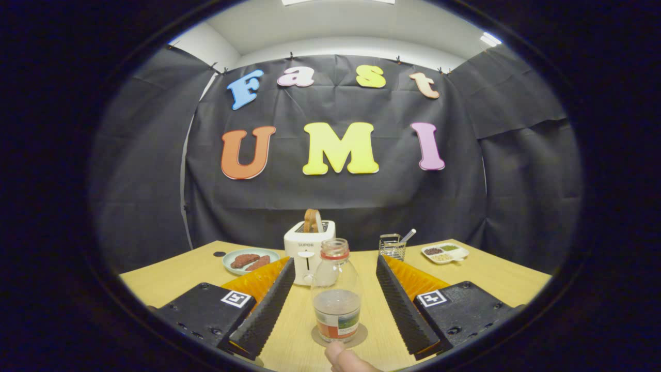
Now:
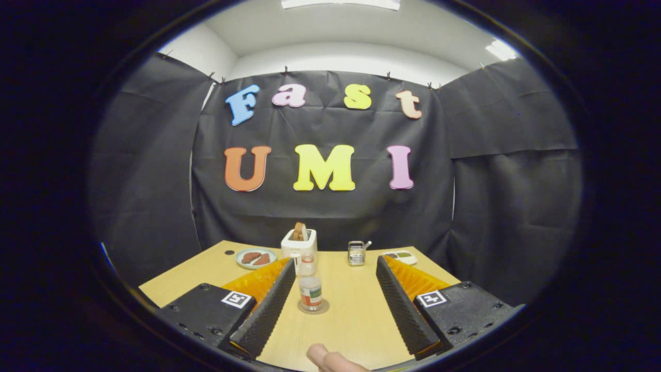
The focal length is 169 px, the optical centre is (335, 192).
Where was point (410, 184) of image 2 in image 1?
[441, 164]
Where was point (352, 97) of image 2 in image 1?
[365, 77]
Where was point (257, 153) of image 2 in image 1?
[259, 134]
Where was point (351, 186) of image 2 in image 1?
[374, 167]
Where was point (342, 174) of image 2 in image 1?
[362, 154]
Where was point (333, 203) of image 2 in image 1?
[353, 189]
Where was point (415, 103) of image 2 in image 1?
[430, 84]
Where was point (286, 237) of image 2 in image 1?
[294, 230]
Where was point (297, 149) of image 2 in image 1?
[307, 127]
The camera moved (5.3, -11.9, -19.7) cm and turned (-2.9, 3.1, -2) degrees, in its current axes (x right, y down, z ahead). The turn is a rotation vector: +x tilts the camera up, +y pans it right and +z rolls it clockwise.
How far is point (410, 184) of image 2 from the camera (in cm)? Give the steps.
In image 1: (441, 164)
Lens distortion: too large to triangulate
Depth by eye ≈ 95.5 cm
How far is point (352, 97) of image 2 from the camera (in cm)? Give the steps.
In image 1: (365, 77)
Lens distortion: too large to triangulate
Depth by eye ≈ 95.7 cm
